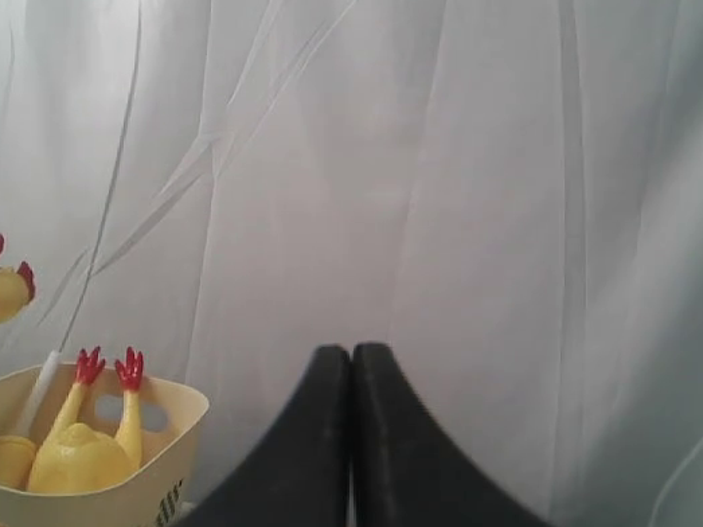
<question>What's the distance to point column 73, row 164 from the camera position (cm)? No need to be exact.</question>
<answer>It's about 85 cm away.</answer>
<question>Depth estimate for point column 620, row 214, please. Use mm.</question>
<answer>The depth is 783 mm.</answer>
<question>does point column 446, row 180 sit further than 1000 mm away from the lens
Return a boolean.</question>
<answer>False</answer>
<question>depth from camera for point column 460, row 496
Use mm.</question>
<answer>It's roughly 73 mm from the lens.</answer>
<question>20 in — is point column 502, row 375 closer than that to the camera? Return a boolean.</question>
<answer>False</answer>
